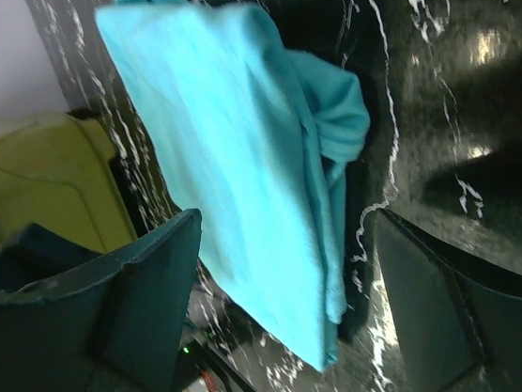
| fingertips → the turquoise cloth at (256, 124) | 4.0 centimetres. |
